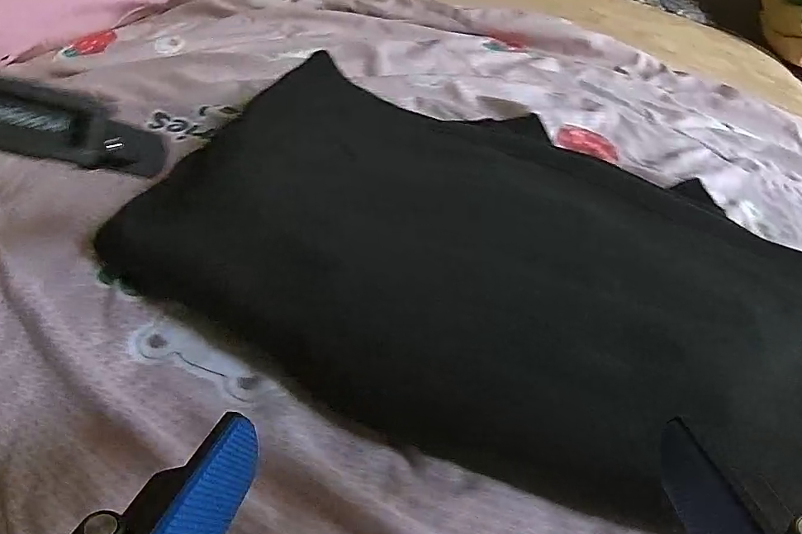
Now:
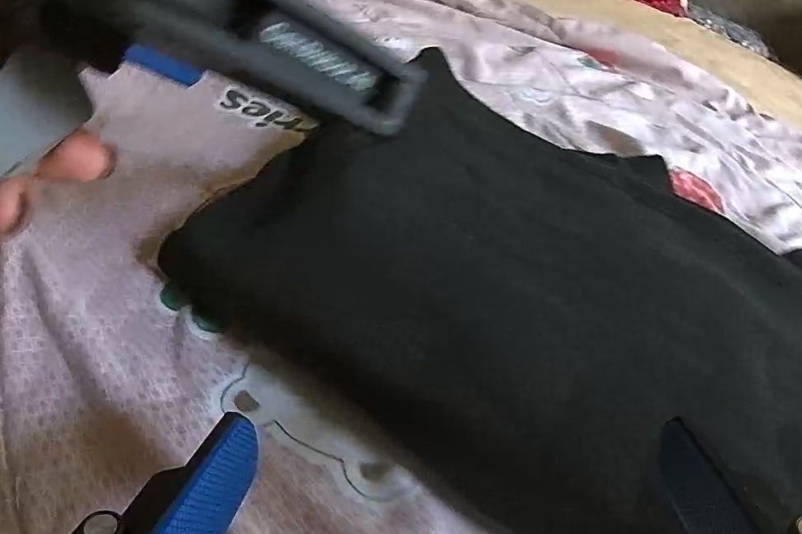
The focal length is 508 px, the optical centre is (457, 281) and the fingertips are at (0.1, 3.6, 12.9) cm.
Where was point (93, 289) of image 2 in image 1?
[47, 276]
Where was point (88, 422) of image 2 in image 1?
[57, 395]
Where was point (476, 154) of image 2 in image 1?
[352, 135]
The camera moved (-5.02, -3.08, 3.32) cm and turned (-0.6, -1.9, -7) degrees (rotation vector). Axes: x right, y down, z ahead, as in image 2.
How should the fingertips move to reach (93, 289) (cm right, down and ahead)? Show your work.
Same point in image 1: (47, 276)
Lens distortion: too large to triangulate
Depth by eye ≈ 16.1 cm
Right of the camera ≈ -14.2 cm
Down from the camera ≈ 0.3 cm
From the fingertips = (right, down, depth) − fingertips = (-14.2, 0.3, 16.1) − (0.1, 3.6, 12.9) = (-14.3, -3.3, 3.2) cm
Between the fingers? no
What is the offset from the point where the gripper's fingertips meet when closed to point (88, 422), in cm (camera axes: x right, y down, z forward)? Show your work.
Same point in image 1: (57, 395)
Lens distortion: too large to triangulate
Depth by eye ≈ 12.1 cm
Right of the camera ≈ -11.3 cm
Down from the camera ≈ 4.4 cm
From the fingertips = (right, down, depth) − fingertips = (-11.3, 4.4, 12.1) − (0.1, 3.6, 12.9) = (-11.4, 0.8, -0.8) cm
Between the fingers? no
